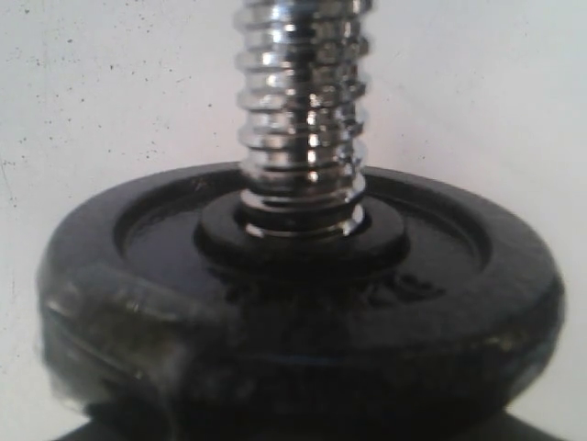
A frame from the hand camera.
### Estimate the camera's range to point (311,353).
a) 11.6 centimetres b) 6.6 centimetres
b)

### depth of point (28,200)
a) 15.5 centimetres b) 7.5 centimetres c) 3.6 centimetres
a)

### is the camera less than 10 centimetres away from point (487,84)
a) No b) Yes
a)

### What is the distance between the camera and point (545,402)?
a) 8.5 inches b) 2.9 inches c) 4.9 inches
a)

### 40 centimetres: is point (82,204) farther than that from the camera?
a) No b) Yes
a)

